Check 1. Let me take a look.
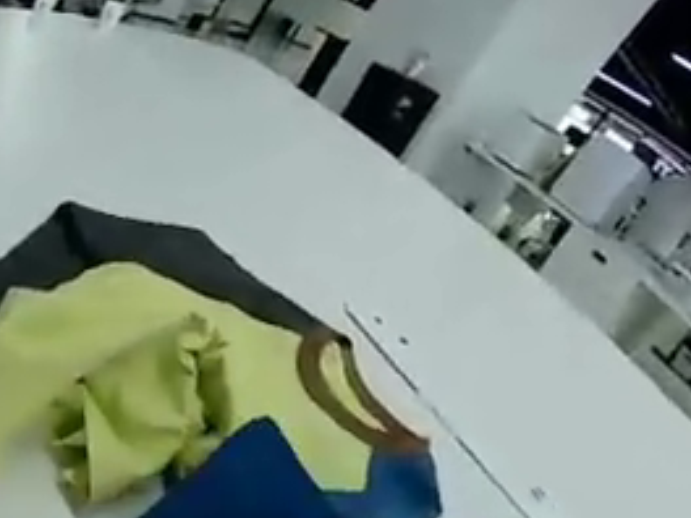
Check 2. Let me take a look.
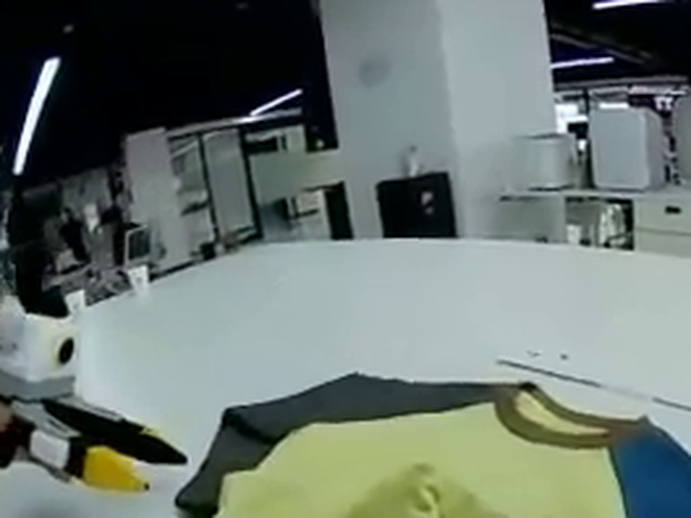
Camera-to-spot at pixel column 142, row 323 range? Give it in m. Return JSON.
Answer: {"result_m": 1.21}
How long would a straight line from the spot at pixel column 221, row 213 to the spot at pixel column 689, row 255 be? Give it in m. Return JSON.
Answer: {"result_m": 5.08}
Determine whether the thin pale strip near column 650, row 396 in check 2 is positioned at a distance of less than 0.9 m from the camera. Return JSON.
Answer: {"result": true}
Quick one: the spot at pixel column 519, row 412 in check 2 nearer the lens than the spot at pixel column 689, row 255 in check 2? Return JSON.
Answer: {"result": true}
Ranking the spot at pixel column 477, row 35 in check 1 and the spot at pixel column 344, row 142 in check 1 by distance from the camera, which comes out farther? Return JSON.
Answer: {"result": "spot at pixel column 477, row 35 in check 1"}
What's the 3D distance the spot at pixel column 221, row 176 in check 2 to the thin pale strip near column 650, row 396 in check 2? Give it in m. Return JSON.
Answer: {"result_m": 6.14}
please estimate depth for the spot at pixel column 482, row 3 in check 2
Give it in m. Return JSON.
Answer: {"result_m": 3.03}
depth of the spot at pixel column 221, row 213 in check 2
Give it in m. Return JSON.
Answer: {"result_m": 6.22}
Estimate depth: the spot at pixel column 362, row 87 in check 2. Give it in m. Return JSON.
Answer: {"result_m": 3.38}
